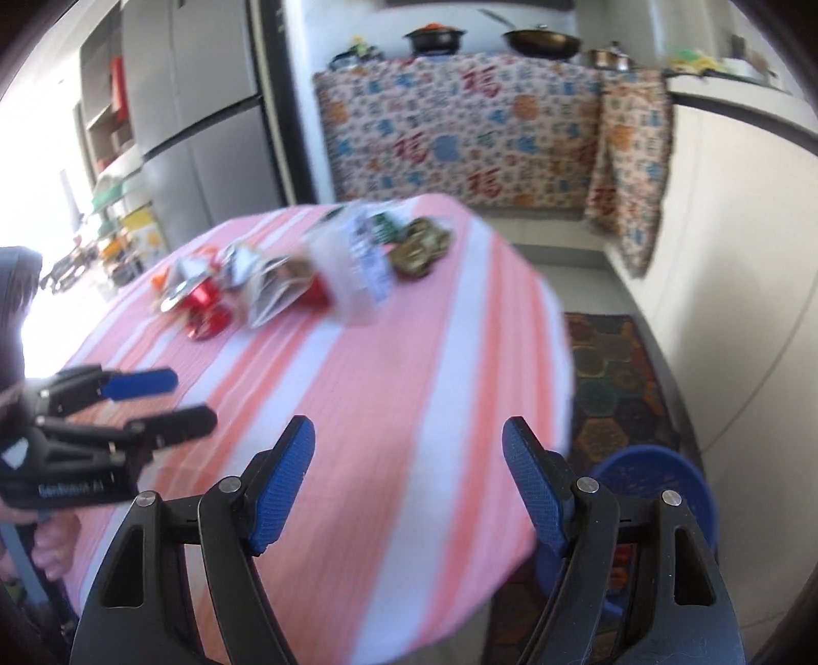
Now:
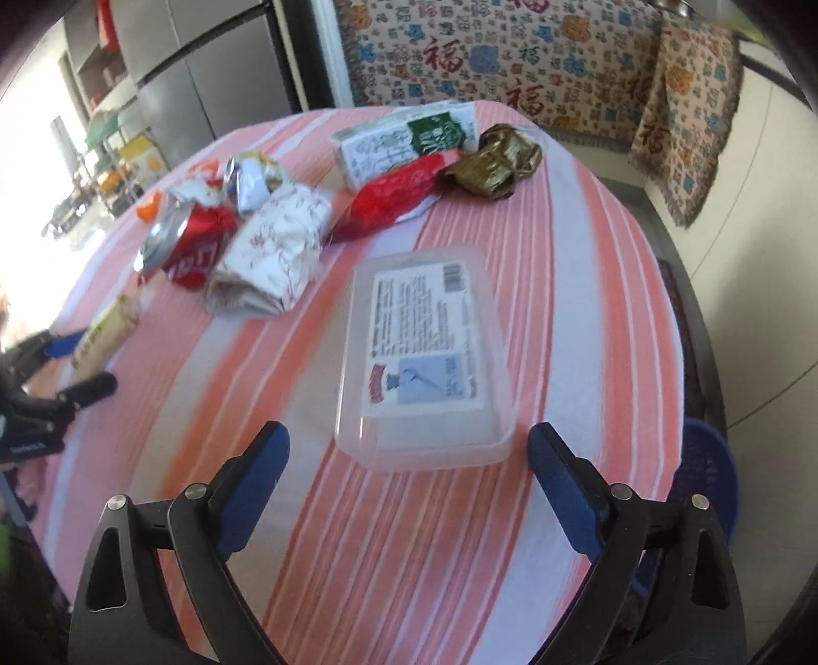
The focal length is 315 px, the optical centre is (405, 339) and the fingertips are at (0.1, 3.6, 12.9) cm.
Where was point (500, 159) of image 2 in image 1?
[422, 246]
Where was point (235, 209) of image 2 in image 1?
[231, 285]
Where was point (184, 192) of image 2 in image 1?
[189, 269]
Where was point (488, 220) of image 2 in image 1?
[412, 293]
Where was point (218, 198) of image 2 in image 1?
[218, 276]
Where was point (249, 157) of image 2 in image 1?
[242, 245]
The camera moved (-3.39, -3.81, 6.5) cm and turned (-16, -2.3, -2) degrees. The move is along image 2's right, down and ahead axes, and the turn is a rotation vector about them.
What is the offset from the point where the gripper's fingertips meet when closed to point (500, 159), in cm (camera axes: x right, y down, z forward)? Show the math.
Match in image 1: (422, 246)
Lens distortion: too large to triangulate
Depth by eye ~ 18.4 cm
Right of the camera ~ 6.5 cm
Down from the camera ~ -12.4 cm
From the fingertips = (right, down, depth) - fingertips = (6.5, -12.4, 18.4) - (0.1, 3.6, 12.9) = (6.4, -16.0, 5.5) cm
Between the fingers? no
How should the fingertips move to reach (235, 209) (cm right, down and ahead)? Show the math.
Match in image 1: (231, 285)
Lens distortion: too large to triangulate
Depth by eye ~ 21.7 cm
Right of the camera ~ -14.1 cm
Down from the camera ~ -10.7 cm
From the fingertips = (right, down, depth) - fingertips = (-14.1, -10.7, 21.7) - (0.1, 3.6, 12.9) = (-14.2, -14.3, 8.8) cm
Between the fingers? no
